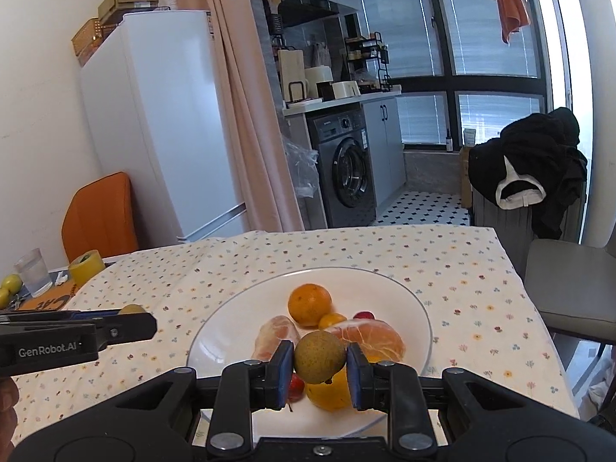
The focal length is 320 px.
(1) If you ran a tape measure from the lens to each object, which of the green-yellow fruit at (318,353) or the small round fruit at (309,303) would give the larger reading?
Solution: The small round fruit.
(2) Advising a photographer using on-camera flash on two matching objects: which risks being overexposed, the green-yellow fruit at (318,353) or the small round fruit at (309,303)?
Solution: The green-yellow fruit.
